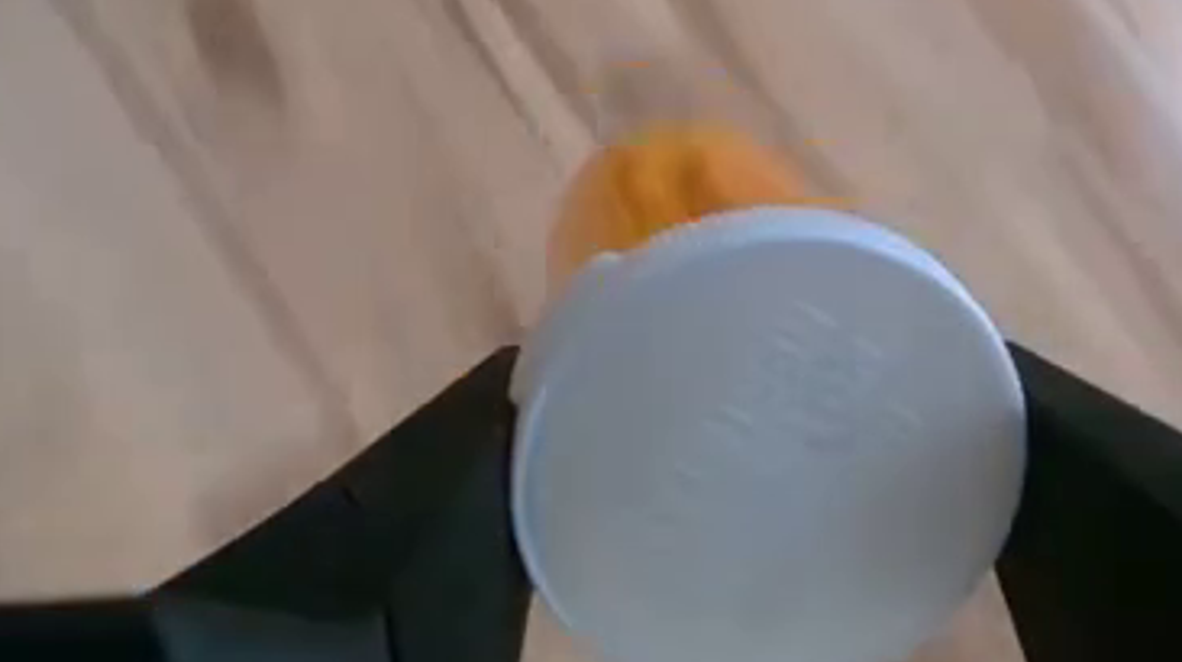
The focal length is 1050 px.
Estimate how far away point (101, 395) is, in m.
0.236
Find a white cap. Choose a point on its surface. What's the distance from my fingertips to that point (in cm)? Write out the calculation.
Where the fingertips would meet: pixel (774, 388), depth ≈ 10.9 cm
White cap: pixel (767, 456), depth ≈ 8.6 cm
Forward = object depth - fingertip depth = 8.6 - 10.9 = -2.3 cm
Right of the fingertips ≈ -0.3 cm
Down from the fingertips ≈ 0.2 cm
Distance = √(forward² + right² + down²) = √((-2.3)² + (-0.3)² + 0.2²) = 2.3 cm
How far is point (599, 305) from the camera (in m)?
0.084
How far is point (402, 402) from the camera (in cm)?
25.0
